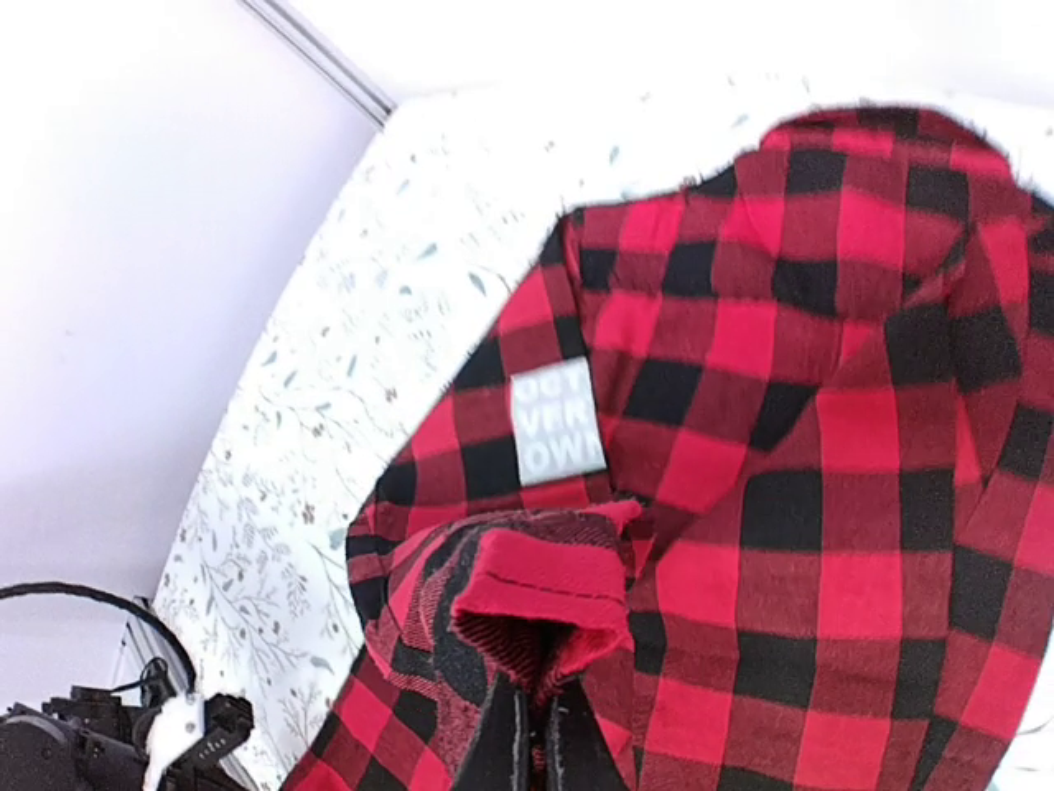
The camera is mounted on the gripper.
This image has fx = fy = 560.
How far off is the white label from whoever took this picture? Answer in millimetres. Format: JSON

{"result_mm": 340}

Calculate the distance from the white label near (554, 407) to the cloth near (814, 330). Answer in millimetres. Format: JSON

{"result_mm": 158}

Do you know how wide the white label is? Answer in millimetres. Format: JSON

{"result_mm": 52}

Camera-to-cloth near (814, 330) range? Answer in millimetres. Format: JSON

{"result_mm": 271}

